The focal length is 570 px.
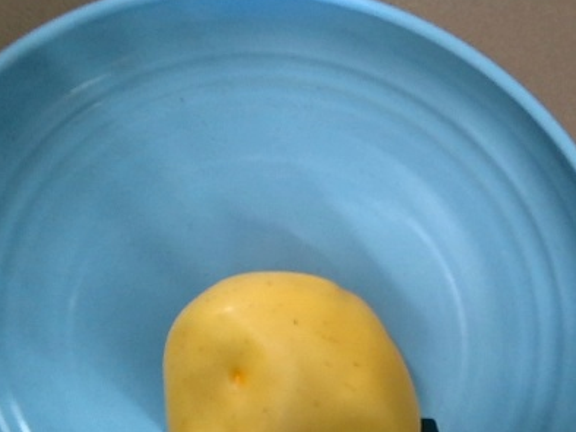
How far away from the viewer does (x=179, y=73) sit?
0.469ft

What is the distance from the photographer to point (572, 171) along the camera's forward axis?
0.125 m

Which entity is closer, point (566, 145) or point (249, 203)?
point (566, 145)

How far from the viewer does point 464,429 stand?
0.154 metres

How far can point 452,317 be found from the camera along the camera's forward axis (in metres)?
0.150

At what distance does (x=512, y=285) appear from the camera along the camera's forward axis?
0.477 ft

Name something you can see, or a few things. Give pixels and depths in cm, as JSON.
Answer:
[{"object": "yellow potato", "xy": [288, 399], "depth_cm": 11.2}, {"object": "blue plate", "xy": [317, 107], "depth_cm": 14.4}]

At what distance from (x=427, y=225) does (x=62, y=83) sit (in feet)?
0.319

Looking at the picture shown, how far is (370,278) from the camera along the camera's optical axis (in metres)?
0.152

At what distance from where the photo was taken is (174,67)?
0.467 feet

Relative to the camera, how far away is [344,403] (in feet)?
0.370

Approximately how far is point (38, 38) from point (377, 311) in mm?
106

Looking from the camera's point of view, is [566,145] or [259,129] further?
[259,129]

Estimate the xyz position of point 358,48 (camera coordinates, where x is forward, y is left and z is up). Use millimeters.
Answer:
(135, -17, 40)

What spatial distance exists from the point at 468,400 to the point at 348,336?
0.057 meters

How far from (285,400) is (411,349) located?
54 millimetres

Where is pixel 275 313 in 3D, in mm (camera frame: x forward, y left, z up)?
(118, 2, -20)
